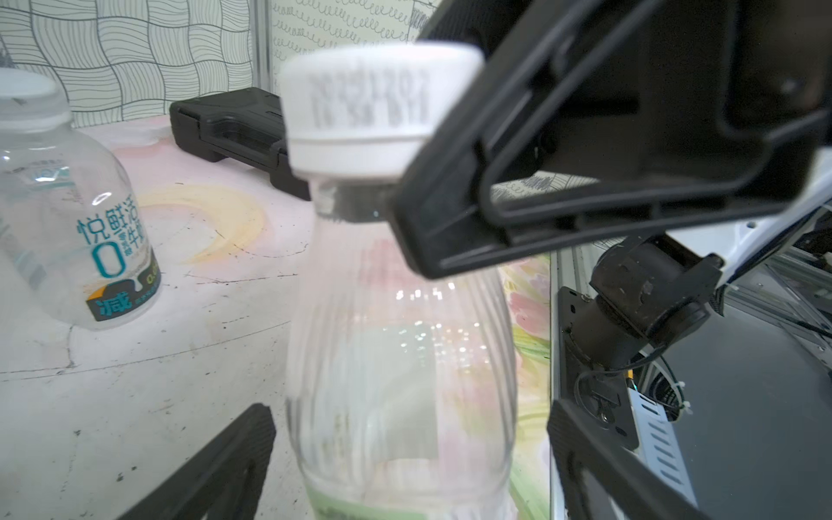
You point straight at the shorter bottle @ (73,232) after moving 213mm to the left and 16mm up.
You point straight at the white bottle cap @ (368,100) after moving 6mm to the left and 87mm up.
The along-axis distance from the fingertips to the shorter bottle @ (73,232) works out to 107mm.
